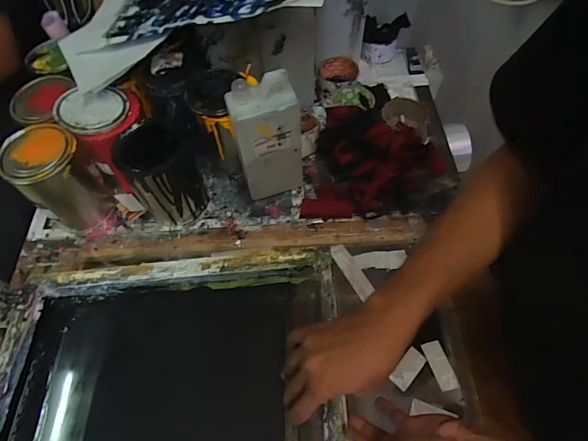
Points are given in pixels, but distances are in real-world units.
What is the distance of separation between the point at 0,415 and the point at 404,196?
0.640m

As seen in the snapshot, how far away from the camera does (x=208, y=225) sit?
622mm

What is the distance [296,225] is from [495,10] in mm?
667

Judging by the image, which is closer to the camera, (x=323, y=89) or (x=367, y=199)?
(x=367, y=199)

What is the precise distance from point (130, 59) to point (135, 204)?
0.748 feet

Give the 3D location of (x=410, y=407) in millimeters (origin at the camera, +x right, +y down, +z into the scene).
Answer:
(150, 240, 481)

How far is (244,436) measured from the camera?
0.464 meters

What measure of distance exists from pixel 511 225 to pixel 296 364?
0.270m

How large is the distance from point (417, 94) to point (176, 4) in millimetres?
484

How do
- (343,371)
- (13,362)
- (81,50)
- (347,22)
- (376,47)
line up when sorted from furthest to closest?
(376,47)
(347,22)
(81,50)
(13,362)
(343,371)

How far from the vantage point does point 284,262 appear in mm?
519

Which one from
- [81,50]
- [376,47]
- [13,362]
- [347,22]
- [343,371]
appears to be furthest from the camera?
[376,47]

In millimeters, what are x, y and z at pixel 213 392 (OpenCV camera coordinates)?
(-107, 228, 492)

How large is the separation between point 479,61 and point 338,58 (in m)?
0.312

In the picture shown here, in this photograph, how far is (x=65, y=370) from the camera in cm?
50.7

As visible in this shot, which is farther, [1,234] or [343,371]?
[1,234]

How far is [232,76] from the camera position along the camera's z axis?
0.569m

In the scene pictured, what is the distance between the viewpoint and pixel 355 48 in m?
0.771

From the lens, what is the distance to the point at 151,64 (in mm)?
602

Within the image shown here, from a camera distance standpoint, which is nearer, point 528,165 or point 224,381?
point 528,165

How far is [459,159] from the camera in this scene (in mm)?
713

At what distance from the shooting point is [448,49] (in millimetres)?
826

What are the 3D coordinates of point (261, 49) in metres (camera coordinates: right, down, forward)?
(-0.054, -0.279, 0.608)
